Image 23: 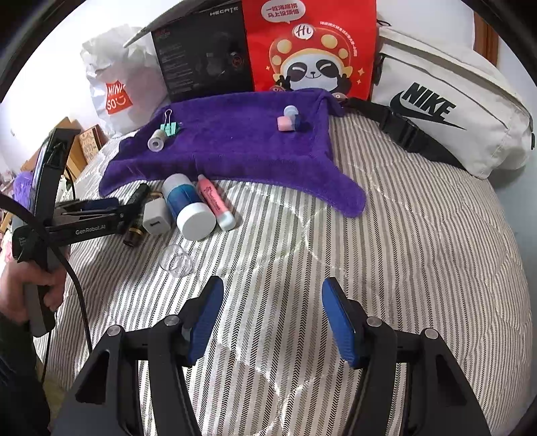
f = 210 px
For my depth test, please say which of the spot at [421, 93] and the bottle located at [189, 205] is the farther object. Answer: spot at [421, 93]
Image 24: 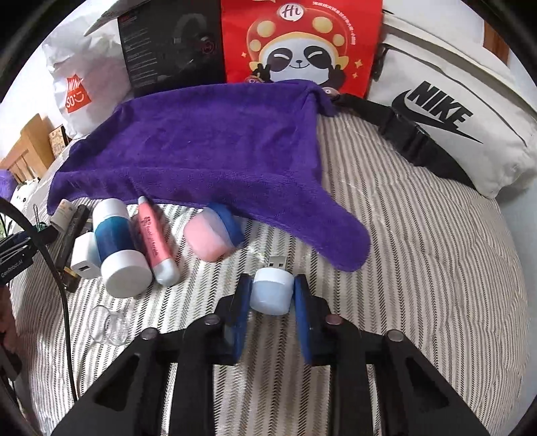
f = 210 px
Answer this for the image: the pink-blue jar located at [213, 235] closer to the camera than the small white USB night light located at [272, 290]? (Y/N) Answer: N.
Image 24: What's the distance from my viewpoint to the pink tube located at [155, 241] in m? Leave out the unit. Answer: 0.130
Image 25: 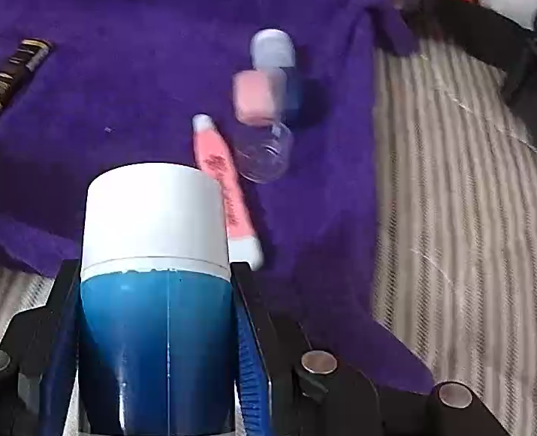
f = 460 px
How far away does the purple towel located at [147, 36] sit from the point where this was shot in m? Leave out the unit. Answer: 0.278
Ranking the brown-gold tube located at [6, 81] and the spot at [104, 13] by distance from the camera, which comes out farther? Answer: spot at [104, 13]
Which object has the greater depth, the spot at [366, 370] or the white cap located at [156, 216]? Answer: spot at [366, 370]
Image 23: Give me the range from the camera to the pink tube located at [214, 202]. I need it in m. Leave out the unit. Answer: 0.205
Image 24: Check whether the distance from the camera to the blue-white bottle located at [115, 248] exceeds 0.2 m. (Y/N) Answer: N.
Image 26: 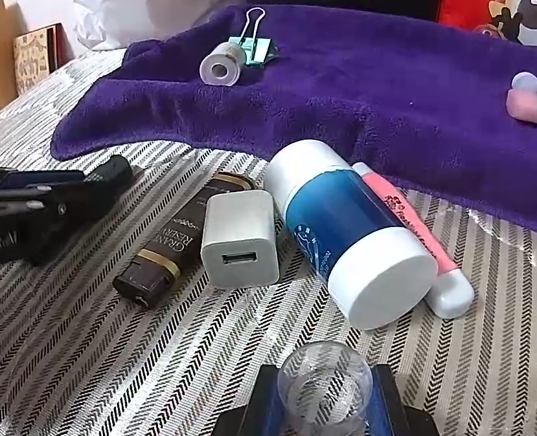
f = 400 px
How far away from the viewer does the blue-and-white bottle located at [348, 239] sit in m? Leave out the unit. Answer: 0.124
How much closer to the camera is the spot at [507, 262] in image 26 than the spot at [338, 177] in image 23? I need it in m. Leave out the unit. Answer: 0.037
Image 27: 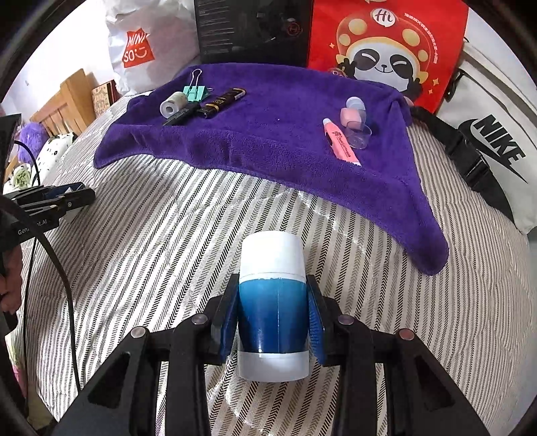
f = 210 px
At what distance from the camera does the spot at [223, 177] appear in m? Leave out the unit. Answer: 0.171
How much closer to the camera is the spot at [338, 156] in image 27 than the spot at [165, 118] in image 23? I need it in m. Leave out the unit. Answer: 0.175
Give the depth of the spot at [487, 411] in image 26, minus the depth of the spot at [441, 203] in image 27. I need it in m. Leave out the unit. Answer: -0.058
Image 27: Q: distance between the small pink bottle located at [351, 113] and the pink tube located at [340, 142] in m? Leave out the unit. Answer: 0.059
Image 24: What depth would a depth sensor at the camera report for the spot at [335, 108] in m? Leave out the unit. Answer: 0.249
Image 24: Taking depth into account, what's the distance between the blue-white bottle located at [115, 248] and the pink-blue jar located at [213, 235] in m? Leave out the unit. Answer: 0.067
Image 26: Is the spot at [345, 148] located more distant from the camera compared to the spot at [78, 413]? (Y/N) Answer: Y.
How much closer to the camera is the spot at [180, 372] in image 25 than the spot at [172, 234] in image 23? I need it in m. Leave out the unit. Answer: 0.112
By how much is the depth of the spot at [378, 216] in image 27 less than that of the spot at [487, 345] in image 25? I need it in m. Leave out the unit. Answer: 0.052
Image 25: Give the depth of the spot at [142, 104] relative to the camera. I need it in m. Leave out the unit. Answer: 0.249
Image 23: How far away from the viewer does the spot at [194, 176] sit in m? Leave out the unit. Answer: 0.237
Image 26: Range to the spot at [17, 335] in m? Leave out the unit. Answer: 0.145
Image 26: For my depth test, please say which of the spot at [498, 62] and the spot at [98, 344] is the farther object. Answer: spot at [498, 62]
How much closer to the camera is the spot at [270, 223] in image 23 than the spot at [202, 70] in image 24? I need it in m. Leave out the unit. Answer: 0.063
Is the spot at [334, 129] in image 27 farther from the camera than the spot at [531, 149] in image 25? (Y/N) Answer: N.
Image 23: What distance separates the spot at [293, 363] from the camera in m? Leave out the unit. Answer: 0.124
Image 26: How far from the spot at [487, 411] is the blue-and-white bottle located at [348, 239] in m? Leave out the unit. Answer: 0.073
